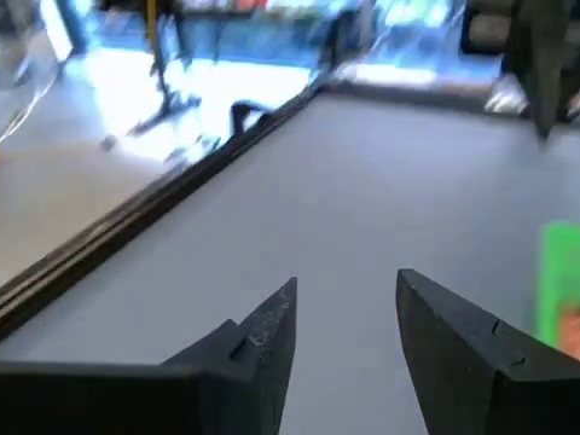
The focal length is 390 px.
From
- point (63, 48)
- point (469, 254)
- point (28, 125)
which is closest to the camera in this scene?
point (469, 254)

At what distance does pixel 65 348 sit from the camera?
0.285 m

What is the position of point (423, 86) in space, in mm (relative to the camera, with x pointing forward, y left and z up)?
(662, -229, 224)

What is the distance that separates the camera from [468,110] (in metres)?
0.588

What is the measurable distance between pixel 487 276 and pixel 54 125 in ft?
11.220

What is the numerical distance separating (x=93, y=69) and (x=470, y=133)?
13.837ft

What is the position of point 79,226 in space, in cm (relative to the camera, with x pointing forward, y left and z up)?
(191.6, 101.9, -4.4)

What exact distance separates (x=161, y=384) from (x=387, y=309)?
28.3 centimetres

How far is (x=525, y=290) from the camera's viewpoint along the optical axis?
304 mm

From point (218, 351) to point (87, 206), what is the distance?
7.414 ft

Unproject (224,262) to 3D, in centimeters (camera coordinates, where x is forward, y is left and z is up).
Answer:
(35.2, 5.8, -4.1)

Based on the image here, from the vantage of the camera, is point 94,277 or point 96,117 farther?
point 96,117

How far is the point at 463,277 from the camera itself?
321 mm

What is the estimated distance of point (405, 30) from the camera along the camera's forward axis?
297.8 centimetres

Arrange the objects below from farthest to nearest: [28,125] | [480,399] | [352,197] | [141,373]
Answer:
[28,125]
[352,197]
[480,399]
[141,373]

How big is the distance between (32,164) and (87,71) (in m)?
1.800

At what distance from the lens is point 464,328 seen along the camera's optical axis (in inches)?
2.70

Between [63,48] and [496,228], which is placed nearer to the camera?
[496,228]

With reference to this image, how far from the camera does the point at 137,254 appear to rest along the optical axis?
0.368 m

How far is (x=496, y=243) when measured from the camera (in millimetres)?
351

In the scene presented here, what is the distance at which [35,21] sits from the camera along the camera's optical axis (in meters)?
3.627

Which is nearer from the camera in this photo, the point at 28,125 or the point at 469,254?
the point at 469,254

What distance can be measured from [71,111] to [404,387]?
362.1cm
